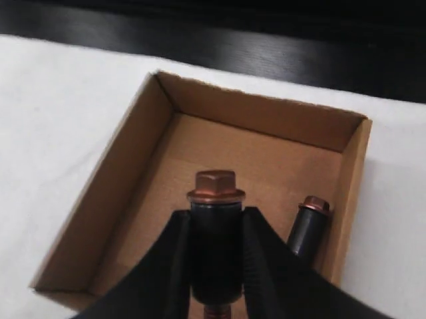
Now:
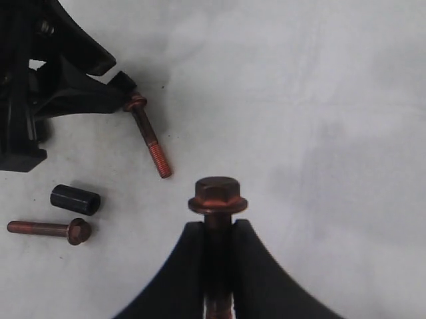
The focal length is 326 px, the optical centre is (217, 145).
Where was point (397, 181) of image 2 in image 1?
out of view
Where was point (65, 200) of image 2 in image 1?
out of view
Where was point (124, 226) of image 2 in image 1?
out of view
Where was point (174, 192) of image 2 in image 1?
out of view
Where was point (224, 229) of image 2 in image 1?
on the gripper
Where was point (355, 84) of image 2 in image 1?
out of view
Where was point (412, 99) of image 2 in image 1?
out of view
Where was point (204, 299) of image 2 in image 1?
on the gripper
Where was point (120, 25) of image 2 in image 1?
out of view
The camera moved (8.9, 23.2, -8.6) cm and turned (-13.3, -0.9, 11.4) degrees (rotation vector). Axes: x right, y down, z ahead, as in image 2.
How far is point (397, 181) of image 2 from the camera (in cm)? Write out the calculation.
In image 1: out of view, so can't triangulate
Depth by eye ≈ 22.0 cm
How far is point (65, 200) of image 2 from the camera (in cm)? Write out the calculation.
In image 1: out of view, so can't triangulate
Depth by eye ≈ 25.3 cm
